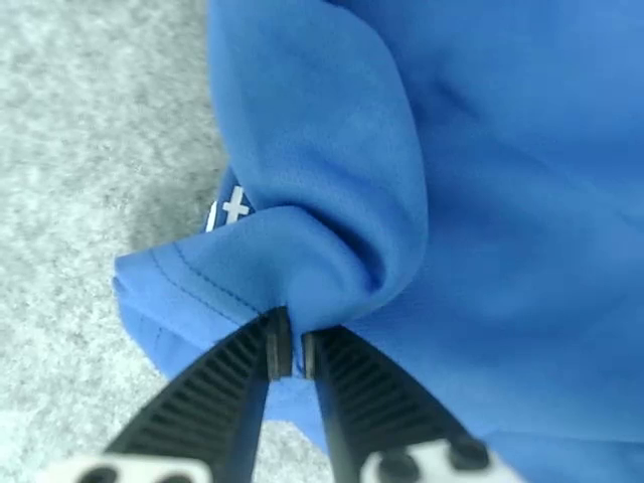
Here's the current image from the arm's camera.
**Question:** Say which is nearer to the lens: the spot at (107, 202) or the spot at (590, 147). Tell me briefly.
**Answer:** It's the spot at (590, 147).

**Question:** What distance separates the spot at (89, 198) from the camera? Round it. Tell me briefly.
**Answer:** 15 cm or so.

**Question:** Say the depth of the spot at (416, 351). Round it. Tell me briefly.
**Answer:** 14 cm or so.

**Question:** How far off is the spot at (544, 245) from whoever took this picture? Round it. Tell me briefly.
**Answer:** Roughly 13 cm.

**Question:** Where along the depth axis is the spot at (551, 399), counting from the camera? Round it. Tell me briefly.
**Answer:** Close to 14 cm.

